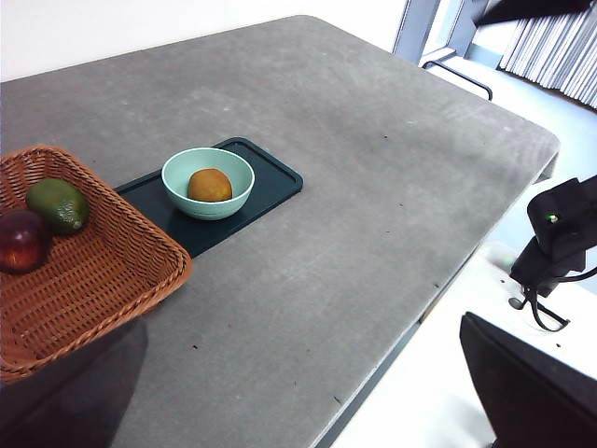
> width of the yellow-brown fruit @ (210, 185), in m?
0.056 m
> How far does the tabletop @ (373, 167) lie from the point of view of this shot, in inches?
29.4 in
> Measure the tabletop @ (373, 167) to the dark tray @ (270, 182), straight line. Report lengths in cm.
19.5 cm
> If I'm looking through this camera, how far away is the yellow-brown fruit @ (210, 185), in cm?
56.8 cm
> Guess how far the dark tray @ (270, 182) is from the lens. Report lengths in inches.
26.3 in
